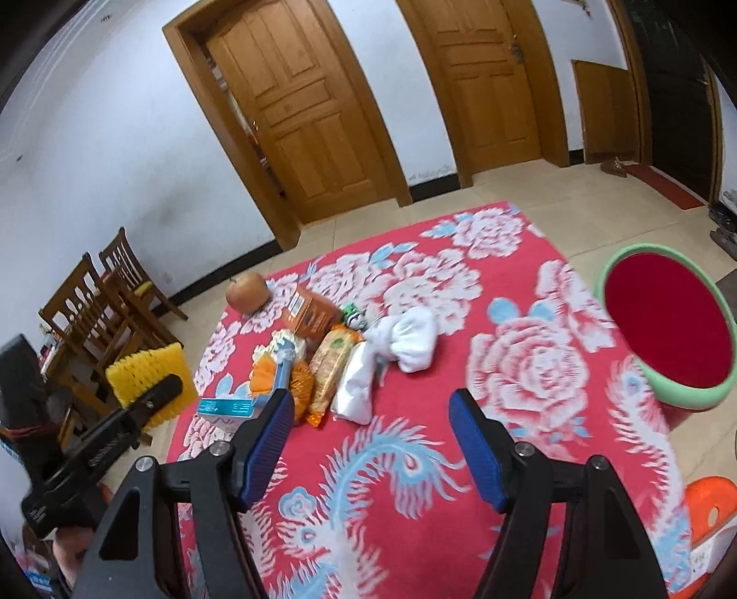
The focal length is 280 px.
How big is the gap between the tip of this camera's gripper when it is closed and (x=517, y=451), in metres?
0.073

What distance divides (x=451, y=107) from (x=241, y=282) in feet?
5.635

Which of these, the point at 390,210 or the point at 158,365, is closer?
the point at 158,365

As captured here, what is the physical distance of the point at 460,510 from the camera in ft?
0.527

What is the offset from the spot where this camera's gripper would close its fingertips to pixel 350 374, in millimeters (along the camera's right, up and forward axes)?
(-18, -11, 114)

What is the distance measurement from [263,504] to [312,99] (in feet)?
6.817

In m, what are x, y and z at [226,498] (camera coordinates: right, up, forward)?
(-0.037, -0.046, 0.056)

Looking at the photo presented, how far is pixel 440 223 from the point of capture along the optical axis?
16.82 inches

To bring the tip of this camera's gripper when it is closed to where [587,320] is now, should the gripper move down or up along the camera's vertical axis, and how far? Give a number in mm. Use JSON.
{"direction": "up", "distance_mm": 37}

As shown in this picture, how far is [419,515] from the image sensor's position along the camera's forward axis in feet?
0.552

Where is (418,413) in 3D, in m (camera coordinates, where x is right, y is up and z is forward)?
(0.041, -0.079, 0.229)

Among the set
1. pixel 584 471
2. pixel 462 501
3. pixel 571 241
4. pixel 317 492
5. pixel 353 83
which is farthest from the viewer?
pixel 353 83

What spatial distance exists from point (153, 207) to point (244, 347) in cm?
201.3

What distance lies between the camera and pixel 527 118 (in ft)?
4.955

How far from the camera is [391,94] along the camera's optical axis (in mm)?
1269

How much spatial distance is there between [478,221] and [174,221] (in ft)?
6.983

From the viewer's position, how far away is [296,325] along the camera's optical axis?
0.964 feet

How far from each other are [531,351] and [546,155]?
2.344m

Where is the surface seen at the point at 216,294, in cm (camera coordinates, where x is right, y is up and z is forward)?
(-119.8, 20.5, 198.1)

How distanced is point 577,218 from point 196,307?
105.05 inches

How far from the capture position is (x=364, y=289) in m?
0.377

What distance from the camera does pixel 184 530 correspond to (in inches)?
7.81

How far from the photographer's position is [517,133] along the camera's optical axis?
1.607 m

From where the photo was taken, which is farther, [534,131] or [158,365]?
[534,131]

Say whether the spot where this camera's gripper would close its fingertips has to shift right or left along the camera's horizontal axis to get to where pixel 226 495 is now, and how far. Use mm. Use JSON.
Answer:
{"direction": "left", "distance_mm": 39}

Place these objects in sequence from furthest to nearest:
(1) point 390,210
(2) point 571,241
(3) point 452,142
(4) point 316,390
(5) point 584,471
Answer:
(1) point 390,210 > (3) point 452,142 > (2) point 571,241 > (4) point 316,390 > (5) point 584,471
